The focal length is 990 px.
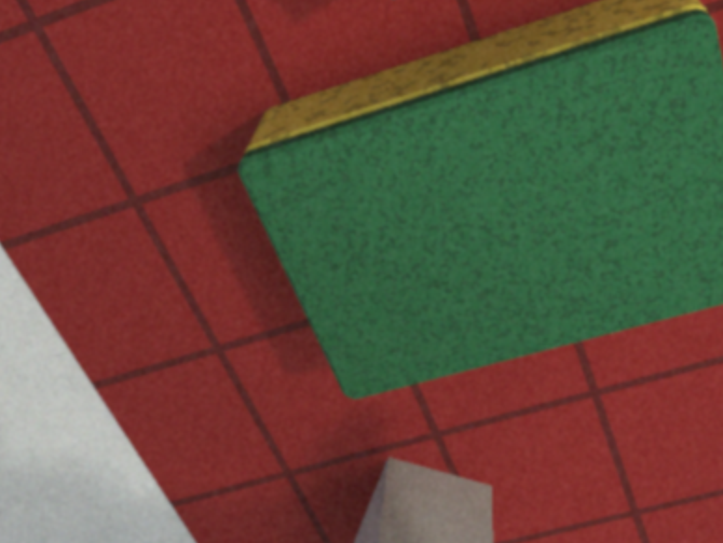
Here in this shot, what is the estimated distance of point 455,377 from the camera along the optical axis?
0.26 metres

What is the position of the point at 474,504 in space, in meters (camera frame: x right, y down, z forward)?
(0.031, 0.064, 0.268)

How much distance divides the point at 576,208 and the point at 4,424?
0.18m

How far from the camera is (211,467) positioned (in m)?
0.28

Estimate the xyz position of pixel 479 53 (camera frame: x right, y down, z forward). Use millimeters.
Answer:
(24, -45, 206)

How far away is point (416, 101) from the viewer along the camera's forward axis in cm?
19.3

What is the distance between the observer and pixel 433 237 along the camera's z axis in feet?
0.67

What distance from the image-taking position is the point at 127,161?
0.24 meters

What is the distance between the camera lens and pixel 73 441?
0.28 meters

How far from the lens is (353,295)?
0.700 ft

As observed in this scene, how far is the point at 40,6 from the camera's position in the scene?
0.22 meters
